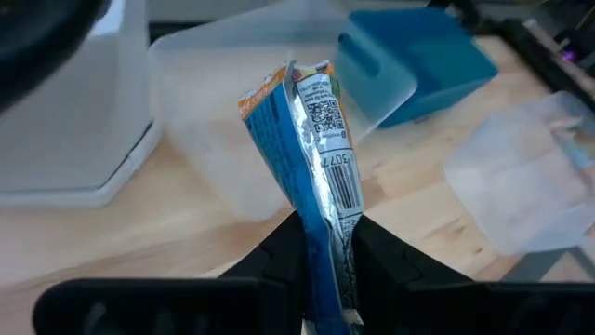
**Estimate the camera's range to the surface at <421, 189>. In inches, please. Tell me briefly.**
The camera sees the surface at <421, 189> at a depth of 13.3 inches.

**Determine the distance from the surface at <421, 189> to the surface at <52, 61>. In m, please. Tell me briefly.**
Straight-line distance, the surface at <421, 189> to the surface at <52, 61>: 0.329 metres.

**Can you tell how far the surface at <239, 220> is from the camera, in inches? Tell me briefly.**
The surface at <239, 220> has a depth from the camera of 9.8 inches.

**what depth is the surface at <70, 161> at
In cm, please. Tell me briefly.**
The z-distance from the camera to the surface at <70, 161> is 16.1 centimetres.

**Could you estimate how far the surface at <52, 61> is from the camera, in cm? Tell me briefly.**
From the viewpoint of this photo, the surface at <52, 61> is 11.1 centimetres away.

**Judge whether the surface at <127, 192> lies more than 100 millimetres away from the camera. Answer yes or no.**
Yes.

